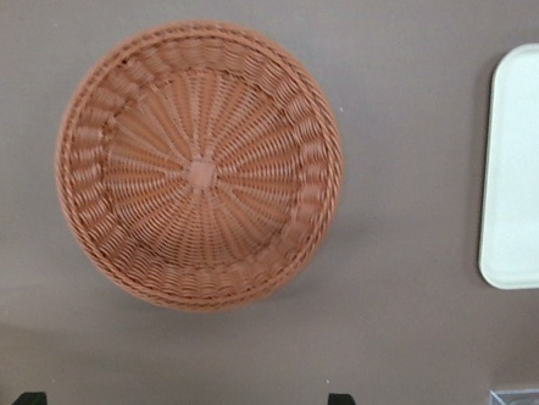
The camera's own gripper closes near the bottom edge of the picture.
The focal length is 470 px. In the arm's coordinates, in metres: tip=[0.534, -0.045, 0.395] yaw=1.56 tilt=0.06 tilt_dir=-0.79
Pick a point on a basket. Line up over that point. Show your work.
Basket: at (198, 162)
Spot straight below the gripper: (227, 226)
Error right in the picture ≈ -0.031 m
Error up in the picture ≈ 0.071 m
Picture right, in the arm's axes = (cos(yaw), sin(yaw)) = (cos(1.56), sin(1.56)) = (0.011, 1.000)
Picture up, in the arm's axes = (-sin(yaw), cos(yaw)) = (-1.000, 0.011)
Move = error right × picture right + error up × picture up = -0.031 × (0.011, 1.000) + 0.071 × (-1.000, 0.011) = (-0.071, -0.030) m
Goal = tip + move = (0.534, -0.045) + (-0.071, -0.030) = (0.463, -0.075) m
Length of the move = √((-0.071)² + (-0.030)²) = 0.077 m
Lined up to begin with (within 0.02 m)? 0.077 ≥ 0.02, so no
